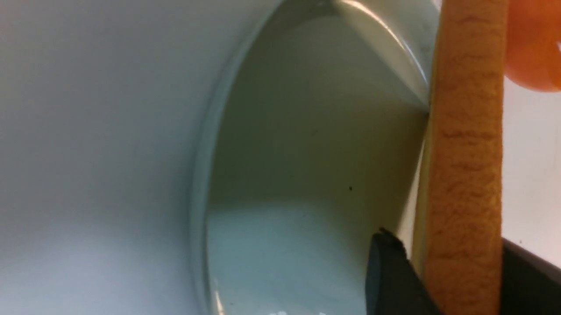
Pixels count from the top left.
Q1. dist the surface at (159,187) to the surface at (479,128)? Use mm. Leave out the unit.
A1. 87

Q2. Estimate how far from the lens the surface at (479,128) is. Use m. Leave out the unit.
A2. 0.099

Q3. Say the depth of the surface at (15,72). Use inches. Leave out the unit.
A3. 3.5

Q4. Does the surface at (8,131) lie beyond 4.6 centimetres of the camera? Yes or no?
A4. Yes

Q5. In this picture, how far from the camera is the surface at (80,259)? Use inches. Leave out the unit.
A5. 4.0

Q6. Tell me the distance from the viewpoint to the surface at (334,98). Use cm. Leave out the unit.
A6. 15.7

